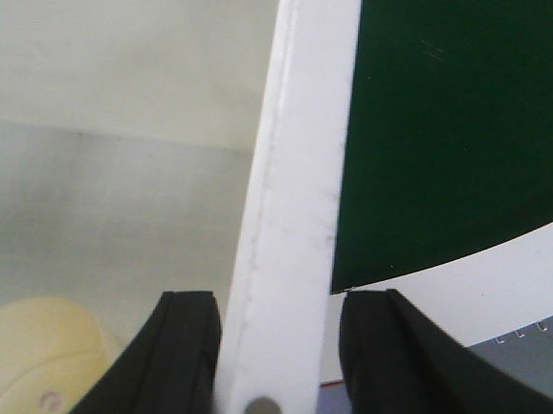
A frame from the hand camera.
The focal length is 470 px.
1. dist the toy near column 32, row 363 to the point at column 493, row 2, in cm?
53.1
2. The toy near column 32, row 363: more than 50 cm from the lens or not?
no
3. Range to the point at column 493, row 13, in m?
0.500
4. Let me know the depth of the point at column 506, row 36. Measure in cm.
49.1
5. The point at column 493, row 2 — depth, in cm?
50.4
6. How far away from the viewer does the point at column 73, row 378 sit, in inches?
9.7
